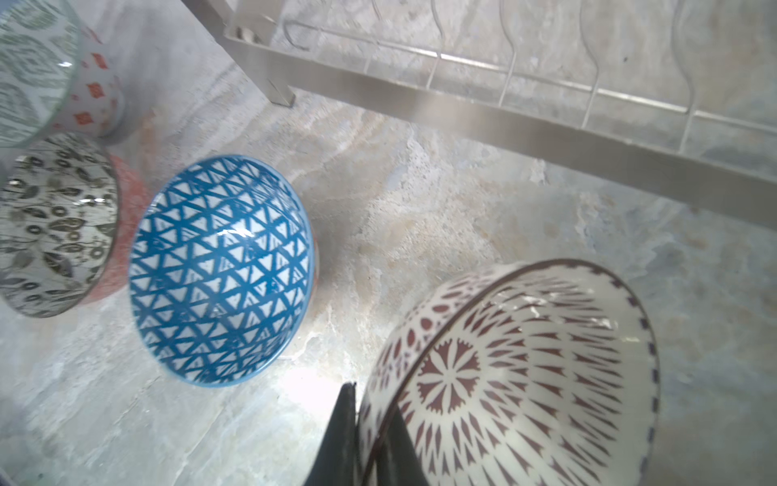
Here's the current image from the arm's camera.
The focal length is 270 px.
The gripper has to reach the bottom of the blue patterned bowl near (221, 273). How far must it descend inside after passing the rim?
0.05 m
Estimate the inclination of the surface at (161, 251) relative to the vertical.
19 deg
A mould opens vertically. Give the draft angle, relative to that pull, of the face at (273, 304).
71 deg
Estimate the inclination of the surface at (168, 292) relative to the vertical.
14 deg
